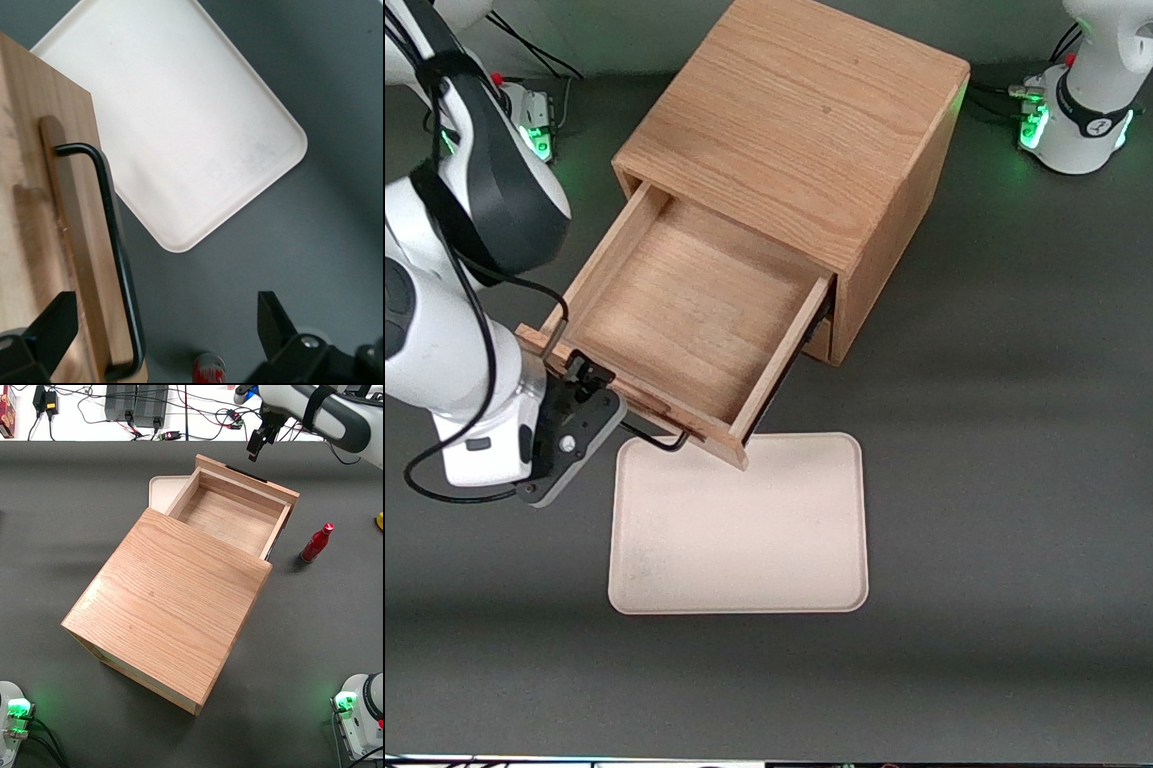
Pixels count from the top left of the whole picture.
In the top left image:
From this vantage point, how far off is pixel (375, 237) in meters? Tell me briefly. -> Estimated at 0.462 metres.
What distance separates pixel (124, 371) from the black handle at (121, 257) in meters? Tell me briefly. -> Somewhere around 0.083 metres.
Next, the distance between pixel (375, 237) and pixel (207, 125). Report lengths in meters. Tell me briefly. -> roughly 0.302 metres
Need depth of pixel (193, 206) from the camera. Report lengths in meters. Answer in a sentence. -> It's 0.471 metres away.
Please estimate how far pixel (325, 284) lies from pixel (160, 19). Report lengths in meters. Tell me briefly. -> Roughly 0.468 metres in a straight line.
Please tell me the depth of the black handle at (121, 257) as seen from the camera. Report lengths in meters. Answer in a sentence. -> It's roughly 0.207 metres from the lens.
Quick check: how far is pixel (105, 150) from pixel (193, 206) in meters? Tell me briefly. -> About 0.159 metres, straight-line.
